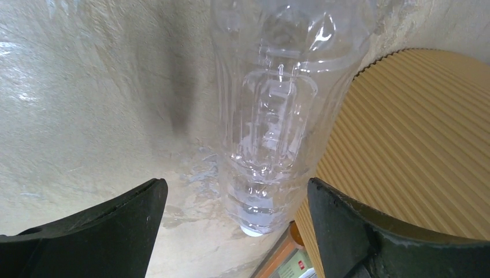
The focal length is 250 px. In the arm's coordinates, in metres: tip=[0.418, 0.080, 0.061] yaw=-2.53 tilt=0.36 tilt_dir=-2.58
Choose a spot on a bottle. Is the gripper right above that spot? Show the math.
Bottle: pixel (291, 44)
Spot straight below the gripper: (215, 131)
Error right in the picture ≈ 0.042 m
Error up in the picture ≈ 0.063 m
Picture right, in the arm's axes = (cos(yaw), sin(yaw)) = (cos(-2.53), sin(-2.53)) = (-0.819, -0.574)
Picture up, in the arm's axes = (-sin(yaw), cos(yaw)) = (0.574, -0.819)
Move = error right · picture right + error up · picture up = 0.042 · (-0.819, -0.574) + 0.063 · (0.574, -0.819) = (0.002, -0.076) m
Goal = tip + move = (0.418, 0.080) + (0.002, -0.076) = (0.420, 0.004) m
Distance to move = √(0.002² + (-0.076)²) = 0.076 m
Lined up (within 0.02 m)? 0.076 ≥ 0.02, so no
